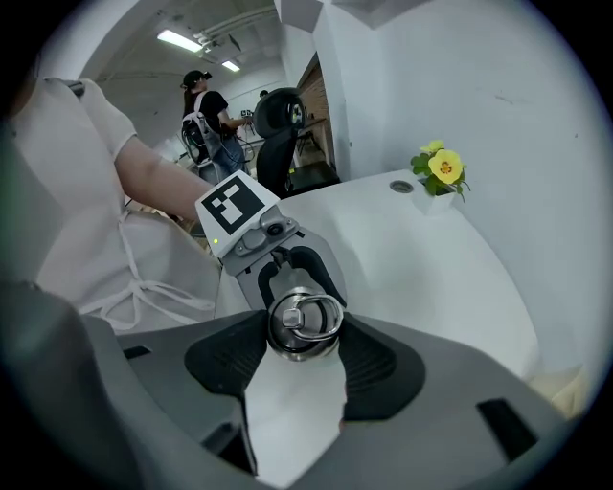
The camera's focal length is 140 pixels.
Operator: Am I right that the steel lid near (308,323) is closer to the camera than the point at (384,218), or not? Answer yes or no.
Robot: yes
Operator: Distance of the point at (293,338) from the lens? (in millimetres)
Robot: about 86mm
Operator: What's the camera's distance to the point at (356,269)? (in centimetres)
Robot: about 25.0cm
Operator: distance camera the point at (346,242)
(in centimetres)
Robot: about 29.1cm
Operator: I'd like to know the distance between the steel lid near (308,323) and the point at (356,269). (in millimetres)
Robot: about 185mm
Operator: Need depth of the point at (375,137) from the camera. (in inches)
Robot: about 25.0in
